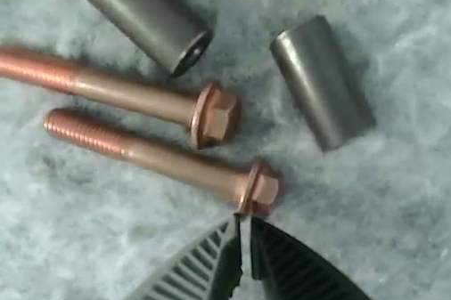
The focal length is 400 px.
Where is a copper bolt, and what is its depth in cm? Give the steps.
Position in the image: (254, 189)
Opposite edges: (48, 132), (278, 194)
Span in pixels = √((278 - 48)² + (194 - 132)²) = 238 px
Physical span ≈ 8.1 cm
Depth = focal length × physical span / span in pixels = 400 × 8.1 / 238 = 13.6 cm
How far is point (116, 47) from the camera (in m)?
0.14
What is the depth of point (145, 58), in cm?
13.5
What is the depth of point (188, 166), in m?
0.13
